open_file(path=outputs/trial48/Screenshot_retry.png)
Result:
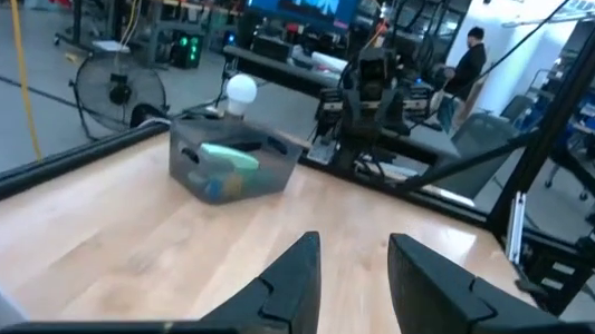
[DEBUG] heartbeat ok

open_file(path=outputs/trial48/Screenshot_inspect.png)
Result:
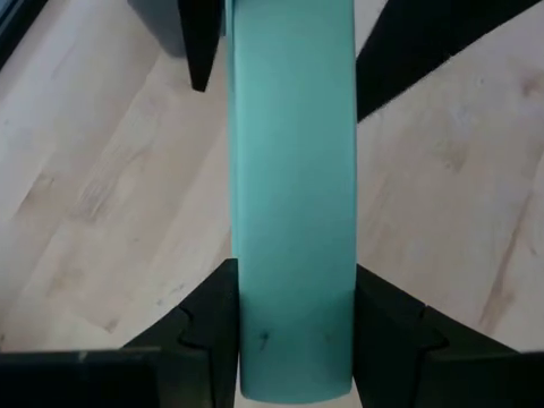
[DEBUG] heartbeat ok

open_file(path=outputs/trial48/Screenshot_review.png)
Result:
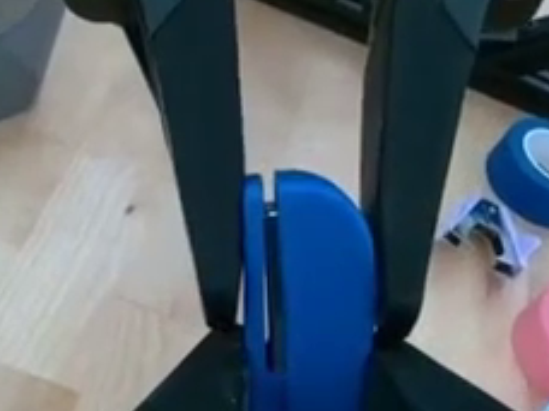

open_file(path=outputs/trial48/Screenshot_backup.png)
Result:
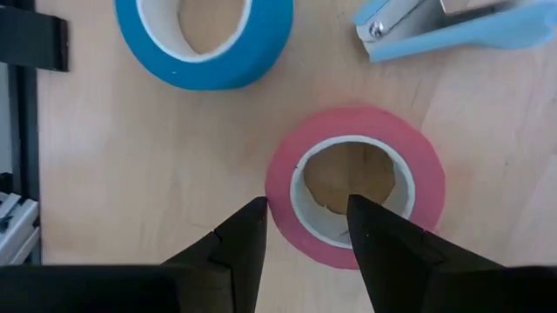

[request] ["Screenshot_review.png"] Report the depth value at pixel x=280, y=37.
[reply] I'd say 0.46 m.
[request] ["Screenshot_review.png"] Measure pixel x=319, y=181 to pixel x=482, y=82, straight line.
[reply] Best guess: 0.42 m.
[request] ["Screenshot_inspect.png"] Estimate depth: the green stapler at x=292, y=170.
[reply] It's about 0.08 m away.
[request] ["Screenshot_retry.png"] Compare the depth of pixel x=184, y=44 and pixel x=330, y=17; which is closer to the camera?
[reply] Pixel x=330, y=17 is nearer.
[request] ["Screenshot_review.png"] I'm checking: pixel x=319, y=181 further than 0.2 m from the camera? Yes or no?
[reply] No.
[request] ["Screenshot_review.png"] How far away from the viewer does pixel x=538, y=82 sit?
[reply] Its depth is about 0.49 m.
